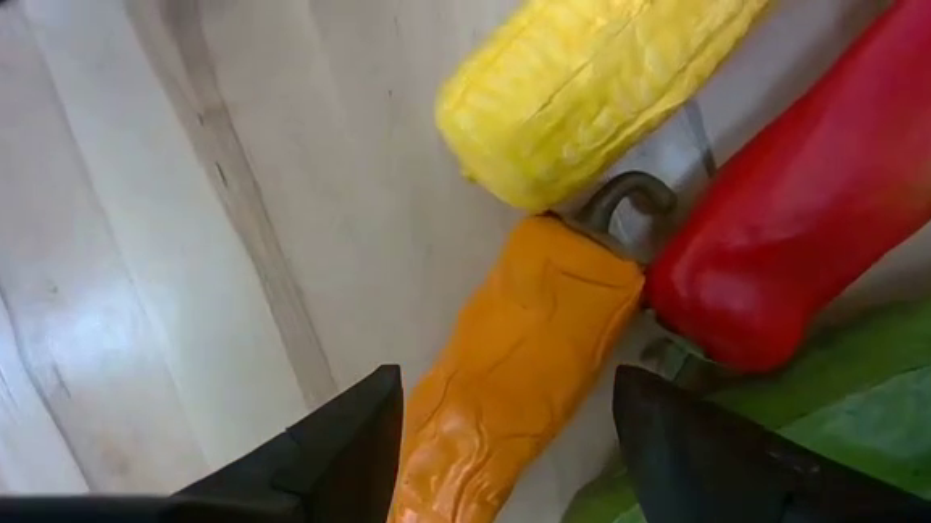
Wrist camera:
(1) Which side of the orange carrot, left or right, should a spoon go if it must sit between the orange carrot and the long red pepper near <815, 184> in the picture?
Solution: Right
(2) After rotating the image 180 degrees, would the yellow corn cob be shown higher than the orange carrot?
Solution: No
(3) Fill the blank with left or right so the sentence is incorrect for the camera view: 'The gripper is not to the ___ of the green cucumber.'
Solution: Left
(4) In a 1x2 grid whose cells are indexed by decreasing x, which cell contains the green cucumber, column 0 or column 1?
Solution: Column 0
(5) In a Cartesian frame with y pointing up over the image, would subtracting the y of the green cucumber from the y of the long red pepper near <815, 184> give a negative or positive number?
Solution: Positive
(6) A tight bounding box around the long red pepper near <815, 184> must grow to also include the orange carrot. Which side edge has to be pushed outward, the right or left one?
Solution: Left
